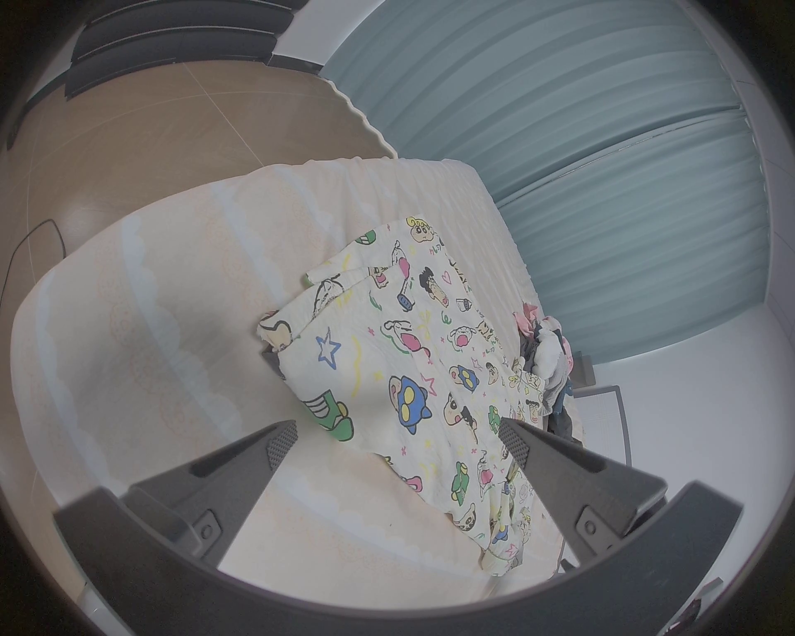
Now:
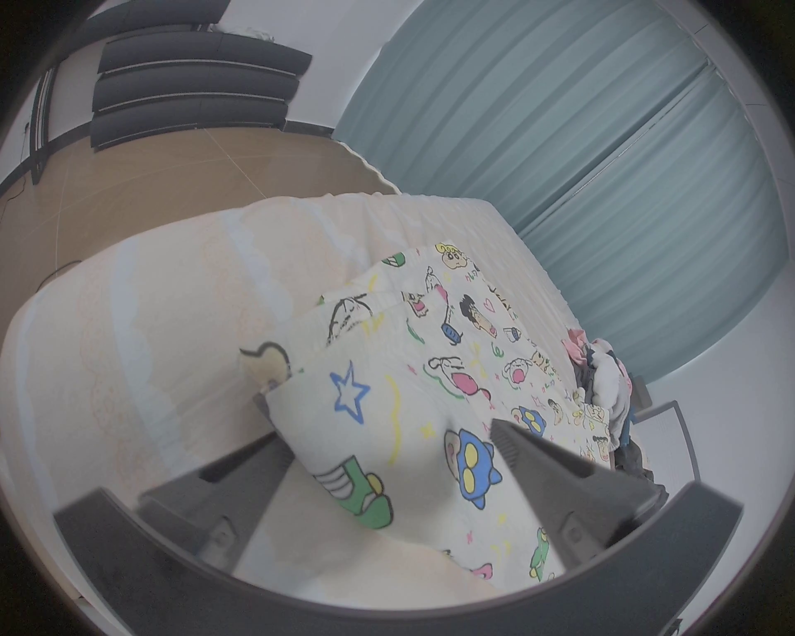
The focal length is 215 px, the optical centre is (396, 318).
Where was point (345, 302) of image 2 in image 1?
[325, 283]
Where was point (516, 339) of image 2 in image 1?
[466, 309]
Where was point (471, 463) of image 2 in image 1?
[408, 401]
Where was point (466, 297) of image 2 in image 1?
[426, 269]
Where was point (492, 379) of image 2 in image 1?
[436, 341]
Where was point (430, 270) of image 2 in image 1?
[398, 244]
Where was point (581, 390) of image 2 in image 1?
[522, 359]
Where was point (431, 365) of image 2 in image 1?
[386, 327]
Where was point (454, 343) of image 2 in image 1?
[406, 310]
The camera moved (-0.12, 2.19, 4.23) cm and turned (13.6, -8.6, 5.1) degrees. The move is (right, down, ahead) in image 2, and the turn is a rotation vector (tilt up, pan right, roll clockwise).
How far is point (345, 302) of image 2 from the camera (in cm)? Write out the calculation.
Same point in image 1: (325, 283)
Lens distortion: small
Corrected for the turn = (325, 283) rotated by (-13.6, 8.6, -5.1) degrees = (359, 339)
Parallax in y = 339 - 302 = 37 px
Pixels from centre = 339 - 318 = 21 px
Depth = (focal length * move down - pixels from centre * move ahead) / parallax = (215 * 2.19 - 21 * 4.23) / 37 = (470.85 - 88.83) / 37 = 382.02 / 37 = 10.3 cm
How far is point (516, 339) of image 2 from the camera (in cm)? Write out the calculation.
Same point in image 1: (466, 309)
Lens distortion: too large to triangulate
Estimated depth ≈ 27.7 cm
